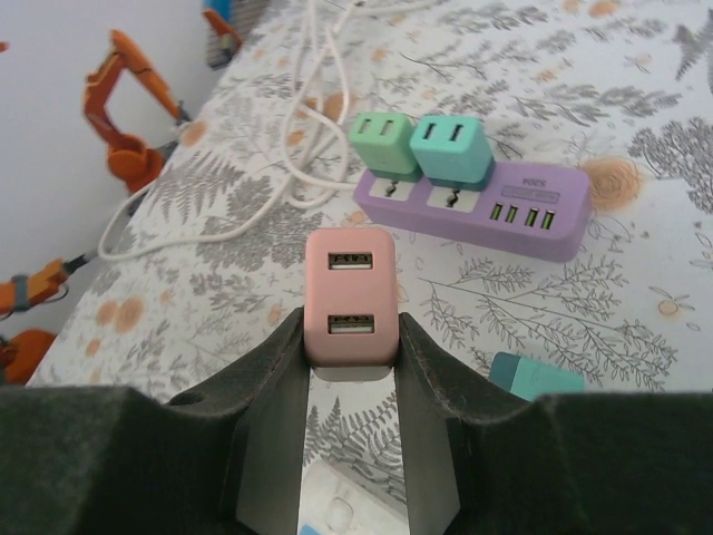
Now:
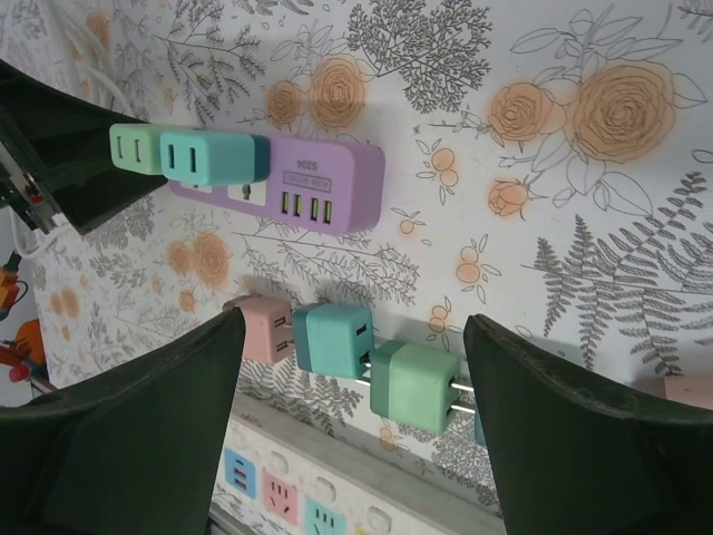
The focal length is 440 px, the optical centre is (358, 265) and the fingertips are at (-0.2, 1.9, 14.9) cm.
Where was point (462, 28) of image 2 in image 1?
out of view
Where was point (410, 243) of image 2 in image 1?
[671, 325]
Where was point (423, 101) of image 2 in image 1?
[710, 205]
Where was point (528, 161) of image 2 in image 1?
out of view
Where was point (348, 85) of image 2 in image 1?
[620, 179]
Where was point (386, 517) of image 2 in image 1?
out of view
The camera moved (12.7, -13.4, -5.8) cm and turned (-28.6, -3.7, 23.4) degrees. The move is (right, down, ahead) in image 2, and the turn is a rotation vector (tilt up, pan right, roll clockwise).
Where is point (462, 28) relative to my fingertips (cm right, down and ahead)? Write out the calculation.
Match in image 1: out of view, so can't triangulate
Estimated depth ≈ 20.9 cm
Right of the camera ≈ 5.0 cm
Down from the camera ≈ -11.4 cm
From the fingertips = (right, down, depth) - fingertips = (5.0, -11.4, 20.9) - (-0.2, 1.9, 14.9) = (5.2, -13.3, 6.0) cm
Would closing now pinch that exact spot? no
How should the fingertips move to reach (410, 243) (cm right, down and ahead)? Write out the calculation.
Match in image 1: (671, 325)
Lens distortion: small
Corrected for the turn = (671, 325) rotated by (28.6, 3.7, -23.4) degrees = (714, -69)
Parallax in y = -69 - 243 = -312 px
Pixels from centre = -69 - 265 = -334 px
Depth = (focal length · move down - pixels from centre · move ahead) / parallax = (440 · (-13.4) - (-334) · (-5.8)) / (-312) = (-5896 - 1937.2) / (-312) = -7833.2 / (-312) = 25.1 cm
Right of the camera = (x - centre x) · depth / focal length = (410 - 358) · 25.1 / 440 = 3.0 cm
Down from the camera = (y - centre y) · depth / focal length = (243 - 265) · 25.1 / 440 = -1.3 cm
From the fingertips = (right, down, depth) - fingertips = (3.0, -1.3, 25.1) - (-0.2, 1.9, 14.9) = (3.2, -3.2, 10.2) cm
Would closing now pinch that exact spot? no
